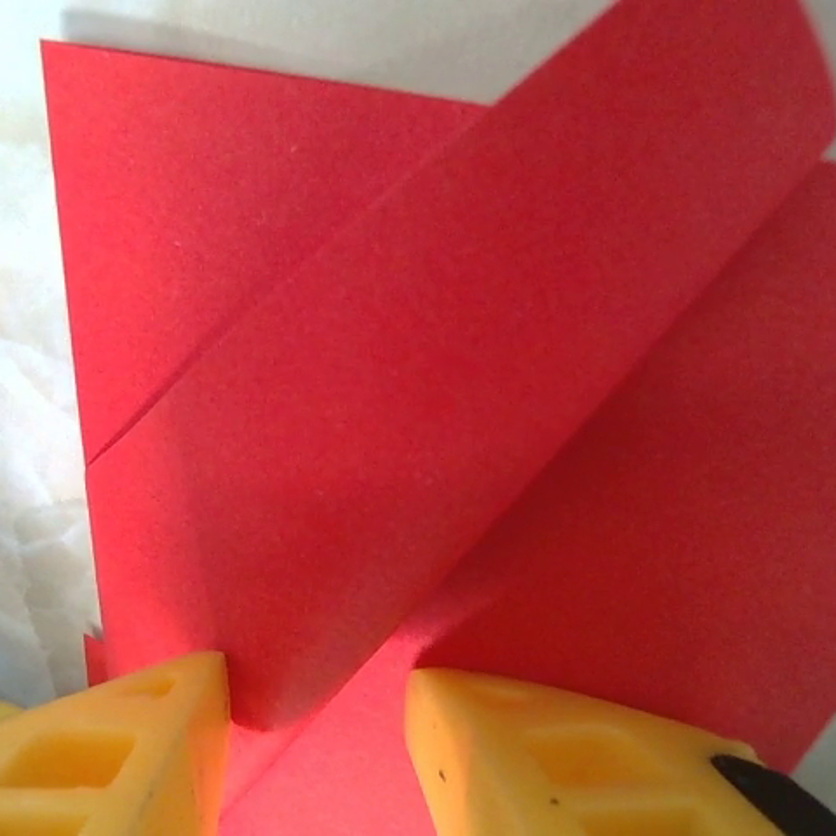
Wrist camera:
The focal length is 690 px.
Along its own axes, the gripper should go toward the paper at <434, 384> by 10 mm to the right and 47 mm up.
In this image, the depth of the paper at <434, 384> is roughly 68 mm.
